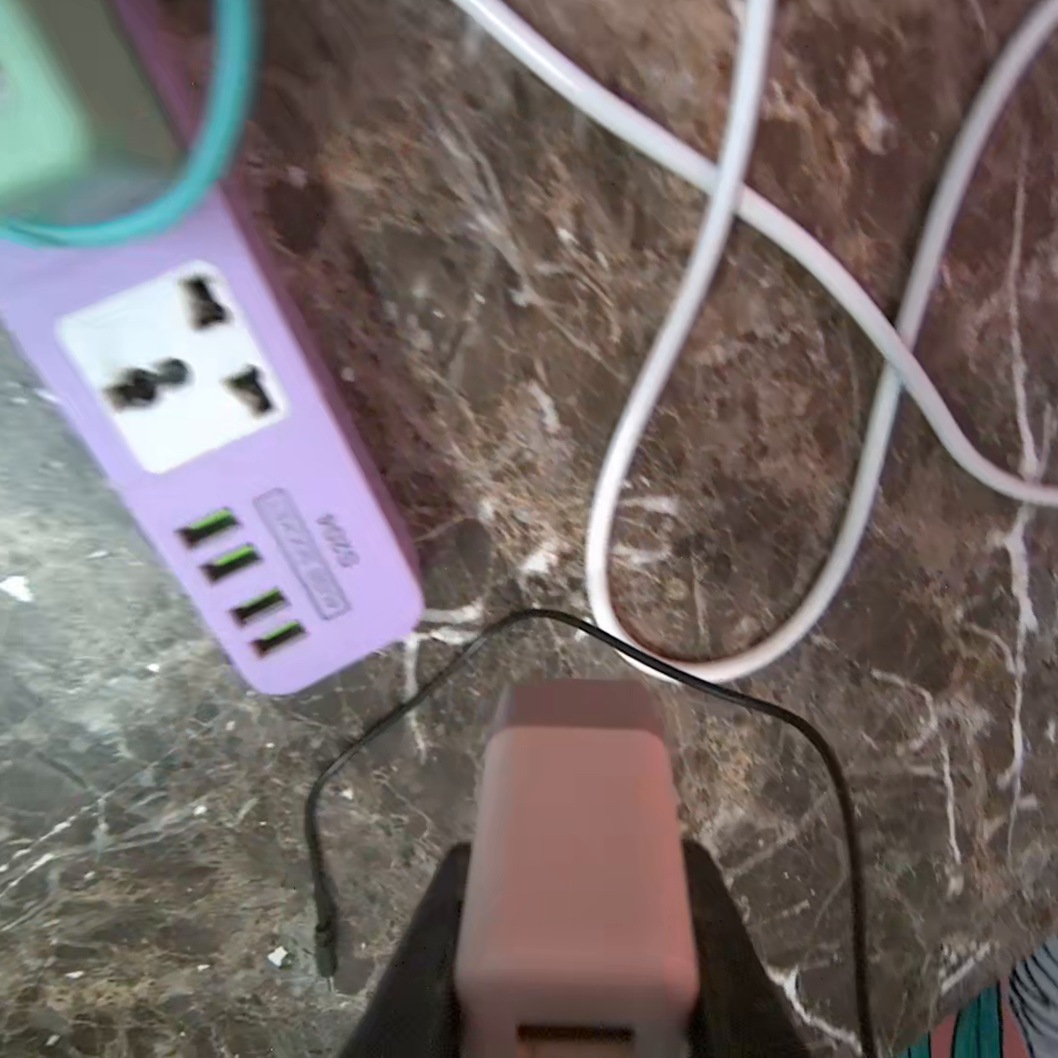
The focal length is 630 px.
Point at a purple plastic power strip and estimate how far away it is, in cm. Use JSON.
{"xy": [298, 489], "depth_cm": 15.0}
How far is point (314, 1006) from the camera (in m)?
0.24
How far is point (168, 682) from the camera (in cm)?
18.6
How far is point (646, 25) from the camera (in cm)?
16.9
